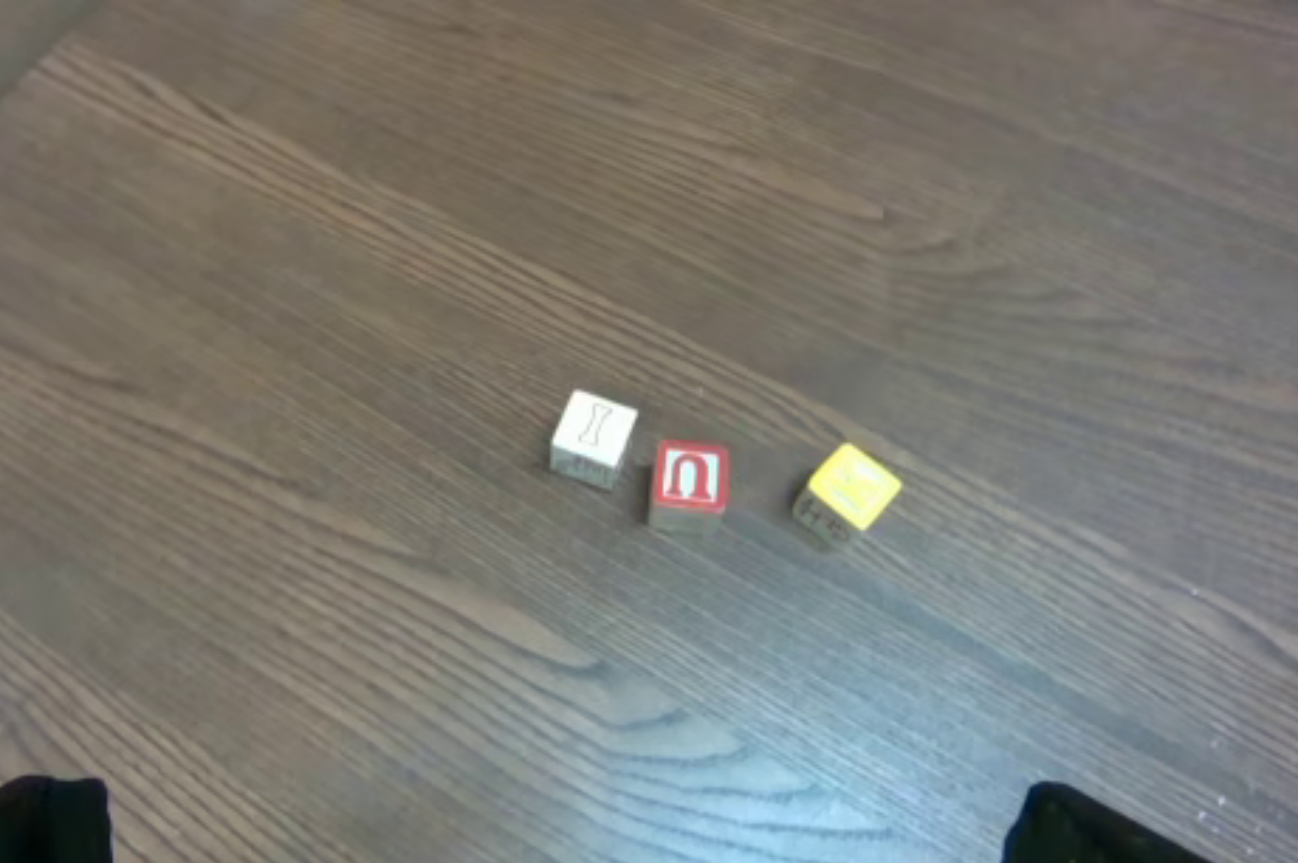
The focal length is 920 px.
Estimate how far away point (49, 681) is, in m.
0.396
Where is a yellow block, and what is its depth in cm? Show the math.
Pixel: (850, 483)
Edges: (827, 462), (884, 509)
Span in pixels = √((884 - 827)² + (509 - 462)²) = 74 px
Real span ≈ 3.0 cm
Depth = focal length · real span / span in pixels = 920 · 3.0 / 74 = 37.3 cm
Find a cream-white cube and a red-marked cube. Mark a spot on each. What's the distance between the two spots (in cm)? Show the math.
Cream-white cube: pixel (593, 432), depth ≈ 39.9 cm
Red-marked cube: pixel (687, 503), depth ≈ 38.6 cm
Offset in the image plane ≈ 4.9 cm
Depth offset = 39.9 - 38.6 = 1.3 cm
Total distance = √(offset in the image plane² + depth offset²) = √(4.9² + 1.3²) = 5.1 cm
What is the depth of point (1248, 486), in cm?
41.2
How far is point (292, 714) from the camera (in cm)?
38.8
